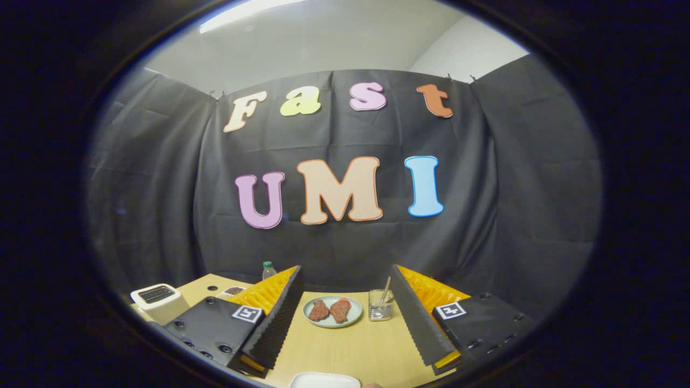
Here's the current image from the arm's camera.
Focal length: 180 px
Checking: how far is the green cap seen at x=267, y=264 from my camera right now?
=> ~49.9cm
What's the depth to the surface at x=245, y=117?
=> ~82.5cm
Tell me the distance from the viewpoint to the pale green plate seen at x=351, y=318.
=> ~45.2cm
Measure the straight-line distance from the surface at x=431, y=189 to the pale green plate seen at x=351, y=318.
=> ~68.6cm
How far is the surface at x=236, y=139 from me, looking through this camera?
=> ~81.3cm
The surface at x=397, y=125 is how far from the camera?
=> ~78.1cm
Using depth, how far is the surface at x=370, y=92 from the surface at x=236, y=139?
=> ~82.0cm
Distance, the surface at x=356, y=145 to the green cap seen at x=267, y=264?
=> ~67.3cm
